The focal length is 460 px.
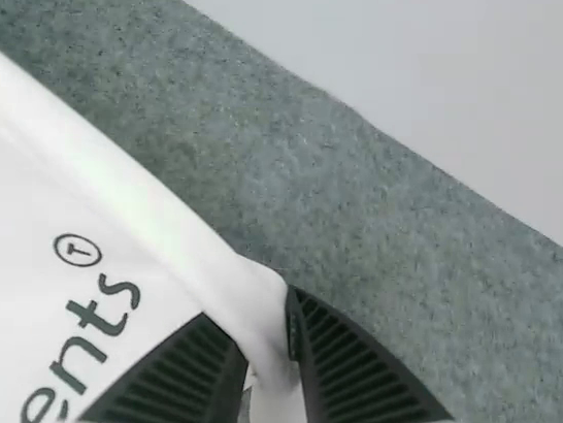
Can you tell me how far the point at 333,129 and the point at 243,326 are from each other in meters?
0.209

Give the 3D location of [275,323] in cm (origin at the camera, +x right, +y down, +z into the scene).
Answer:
(-0.1, 3.0, 12.3)

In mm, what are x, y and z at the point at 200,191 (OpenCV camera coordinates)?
(-43, -11, 250)

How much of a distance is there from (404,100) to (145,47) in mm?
165

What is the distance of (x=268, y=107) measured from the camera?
288 millimetres

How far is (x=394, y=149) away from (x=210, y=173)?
14.0cm

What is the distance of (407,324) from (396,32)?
0.175 m

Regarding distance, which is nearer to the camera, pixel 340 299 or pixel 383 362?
pixel 383 362

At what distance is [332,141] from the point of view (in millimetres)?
302

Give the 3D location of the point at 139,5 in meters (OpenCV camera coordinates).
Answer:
(-0.082, -0.119, 0.273)

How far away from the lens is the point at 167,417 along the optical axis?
0.272 ft

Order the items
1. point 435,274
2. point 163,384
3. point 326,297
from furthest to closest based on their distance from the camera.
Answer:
1. point 435,274
2. point 326,297
3. point 163,384

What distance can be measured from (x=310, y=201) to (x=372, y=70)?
0.099 meters

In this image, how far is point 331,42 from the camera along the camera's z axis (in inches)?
11.70

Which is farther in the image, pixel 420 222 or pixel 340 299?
pixel 420 222

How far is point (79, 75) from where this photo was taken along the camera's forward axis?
0.242 meters

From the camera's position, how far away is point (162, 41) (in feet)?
0.888

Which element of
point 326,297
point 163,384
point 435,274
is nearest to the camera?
point 163,384

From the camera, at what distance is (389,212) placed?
0.993 feet

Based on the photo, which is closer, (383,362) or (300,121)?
(383,362)

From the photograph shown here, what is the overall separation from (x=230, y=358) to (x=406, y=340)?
19.9 cm

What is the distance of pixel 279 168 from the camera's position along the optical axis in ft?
0.907

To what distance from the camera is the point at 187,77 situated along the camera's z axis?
0.885 feet
